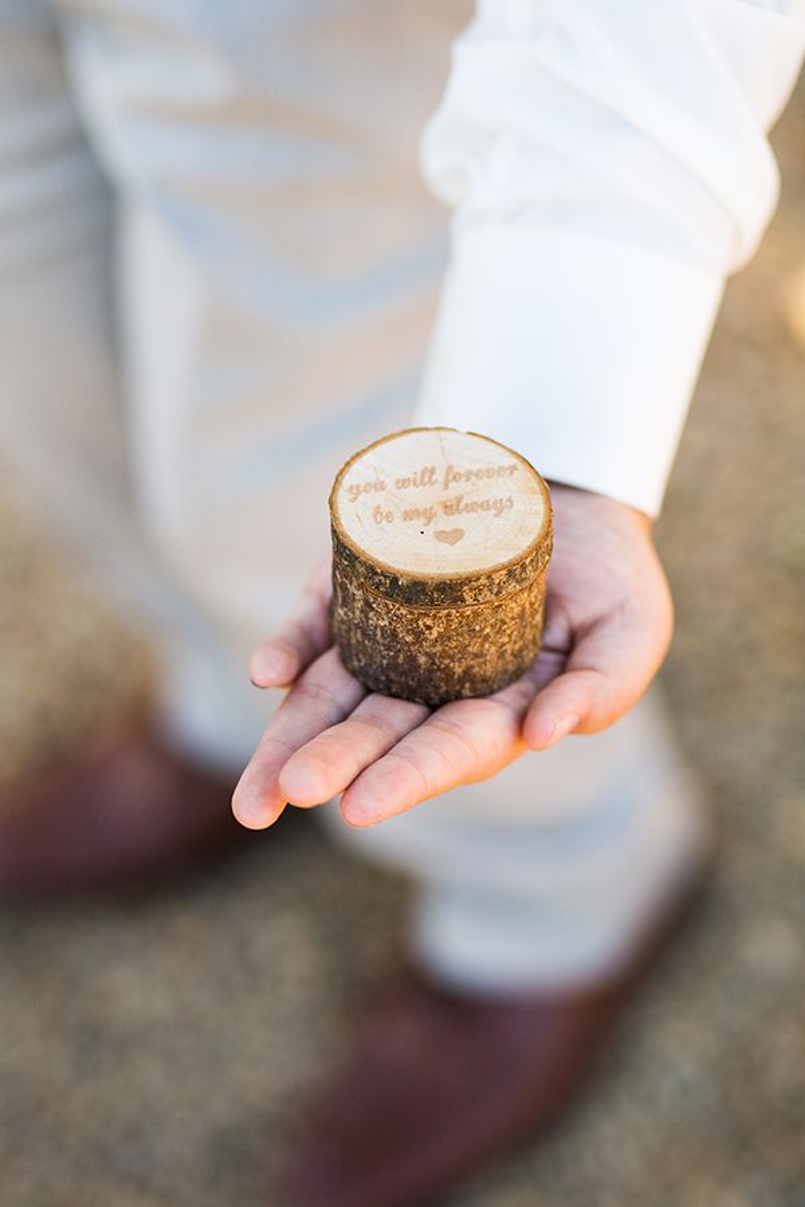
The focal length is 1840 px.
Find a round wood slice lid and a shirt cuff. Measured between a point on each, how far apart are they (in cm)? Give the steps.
Round wood slice lid: pixel (440, 516), depth ~ 49.5 cm
Shirt cuff: pixel (572, 354), depth ~ 52.9 cm
Gap in the image plane ~ 6.2 cm
Depth gap = 52.9 - 49.5 = 3.4 cm
Straight-line distance = sqrt(gap in the image plane**2 + depth gap**2) = sqrt(6.2**2 + 3.4**2) = 7.1 cm
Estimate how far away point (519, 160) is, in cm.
51.9
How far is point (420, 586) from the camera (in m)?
0.482
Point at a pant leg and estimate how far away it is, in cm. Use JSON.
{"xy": [548, 857], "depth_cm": 76.6}
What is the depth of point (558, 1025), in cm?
79.8
